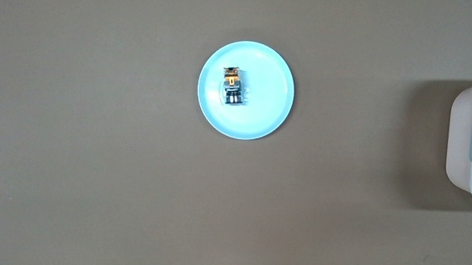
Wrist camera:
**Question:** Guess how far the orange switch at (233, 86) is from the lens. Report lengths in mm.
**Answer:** 594 mm

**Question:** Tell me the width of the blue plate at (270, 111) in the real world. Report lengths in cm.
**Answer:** 18.6 cm

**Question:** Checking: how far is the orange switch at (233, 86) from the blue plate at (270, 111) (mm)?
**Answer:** 88 mm

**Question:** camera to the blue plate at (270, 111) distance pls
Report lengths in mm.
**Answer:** 631 mm

